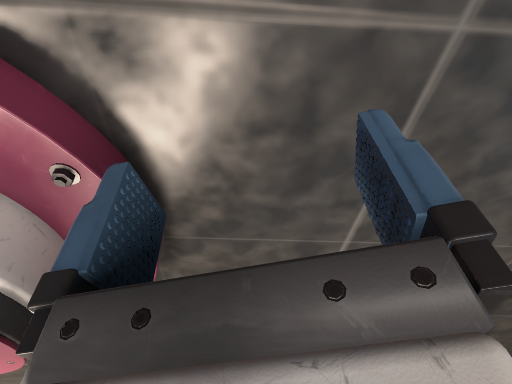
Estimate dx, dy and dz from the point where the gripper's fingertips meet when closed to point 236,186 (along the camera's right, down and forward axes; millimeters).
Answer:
(-20, 3, 220)

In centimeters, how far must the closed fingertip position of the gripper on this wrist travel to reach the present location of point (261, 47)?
14.6

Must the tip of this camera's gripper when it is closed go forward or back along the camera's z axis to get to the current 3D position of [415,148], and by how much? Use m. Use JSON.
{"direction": "back", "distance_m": 0.039}

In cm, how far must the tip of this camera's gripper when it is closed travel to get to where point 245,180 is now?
21.3

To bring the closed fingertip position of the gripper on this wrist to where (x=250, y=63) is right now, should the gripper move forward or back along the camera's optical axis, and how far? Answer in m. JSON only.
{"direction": "forward", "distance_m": 0.110}

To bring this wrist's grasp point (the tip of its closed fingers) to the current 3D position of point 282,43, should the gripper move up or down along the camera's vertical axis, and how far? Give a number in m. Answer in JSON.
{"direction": "up", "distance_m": 0.108}

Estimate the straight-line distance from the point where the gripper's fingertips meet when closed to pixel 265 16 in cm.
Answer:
14.7

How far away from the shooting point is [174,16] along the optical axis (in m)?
0.215

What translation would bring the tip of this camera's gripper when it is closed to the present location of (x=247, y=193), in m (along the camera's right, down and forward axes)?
(-0.007, 0.011, 0.229)

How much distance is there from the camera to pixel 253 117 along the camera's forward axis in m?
0.279

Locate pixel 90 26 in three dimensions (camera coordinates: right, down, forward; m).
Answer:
(-0.125, -0.125, 0.219)

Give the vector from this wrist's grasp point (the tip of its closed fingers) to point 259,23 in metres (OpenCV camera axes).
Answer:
(0.006, -0.117, 0.088)

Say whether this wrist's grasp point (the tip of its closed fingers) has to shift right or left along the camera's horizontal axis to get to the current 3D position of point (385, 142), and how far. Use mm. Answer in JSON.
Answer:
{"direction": "right", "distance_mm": 47}

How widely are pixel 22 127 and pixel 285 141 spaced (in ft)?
0.747

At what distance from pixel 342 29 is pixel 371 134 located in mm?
161

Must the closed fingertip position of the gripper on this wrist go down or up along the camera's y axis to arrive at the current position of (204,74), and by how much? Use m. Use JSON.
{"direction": "up", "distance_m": 0.091}

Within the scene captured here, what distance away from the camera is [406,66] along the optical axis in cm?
24.4

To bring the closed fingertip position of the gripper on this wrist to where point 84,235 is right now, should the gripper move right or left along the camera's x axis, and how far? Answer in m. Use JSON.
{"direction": "left", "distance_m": 0.053}

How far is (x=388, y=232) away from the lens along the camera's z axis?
100 millimetres

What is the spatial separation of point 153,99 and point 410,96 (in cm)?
23.4
